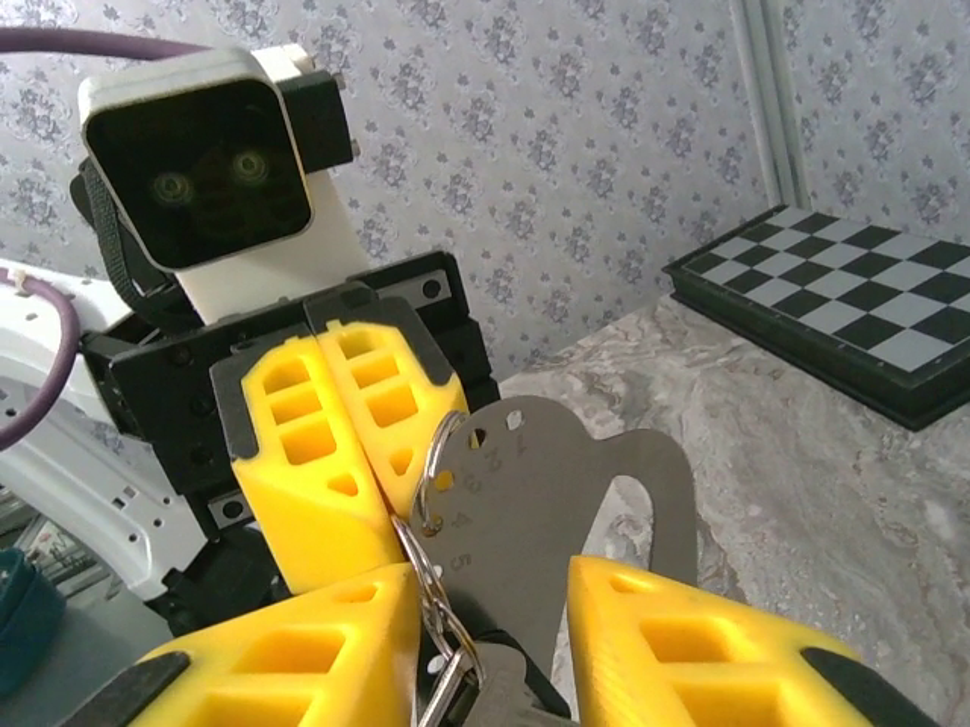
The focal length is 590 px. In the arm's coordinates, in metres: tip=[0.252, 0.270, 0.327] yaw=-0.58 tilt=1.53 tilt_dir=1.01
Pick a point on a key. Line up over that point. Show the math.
Key: pixel (525, 700)
Where the gripper would land: (536, 661)
Gap right in the picture: about -0.004 m
Gap up in the picture: about -0.003 m
Picture right, in the arm's axes = (cos(yaw), sin(yaw)) = (cos(-0.58), sin(-0.58)) = (0.836, -0.548)
Picture up, in the arm's axes = (-sin(yaw), cos(yaw)) = (0.548, 0.836)
Move = gap right * picture right + gap up * picture up = -0.004 * (0.836, -0.548) + (-0.003) * (0.548, 0.836) = (-0.005, 0.000) m
Target = tip + move = (0.252, 0.270) + (-0.005, 0.000) = (0.247, 0.270) m
Length of the move = sqrt((-0.005)^2 + 0.000^2) = 0.005 m
Lined up before moving (within 0.02 m)? 0.005 < 0.02, so yes
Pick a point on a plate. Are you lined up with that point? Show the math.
Plate: pixel (582, 477)
Where the gripper would land: (536, 661)
Gap right in the picture: about 0.016 m
Gap up in the picture: about 0.030 m
Picture right, in the arm's axes = (cos(yaw), sin(yaw)) = (cos(-0.58), sin(-0.58)) = (0.836, -0.548)
Picture up, in the arm's axes = (-sin(yaw), cos(yaw)) = (0.548, 0.836)
Move = gap right * picture right + gap up * picture up = 0.016 * (0.836, -0.548) + 0.030 * (0.548, 0.836) = (0.030, 0.016) m
Target = tip + move = (0.252, 0.270) + (0.030, 0.016) = (0.282, 0.286) m
Length of the move = sqrt(0.030^2 + 0.016^2) = 0.034 m
Lined up (within 0.02 m)? 0.034 >= 0.02, so no
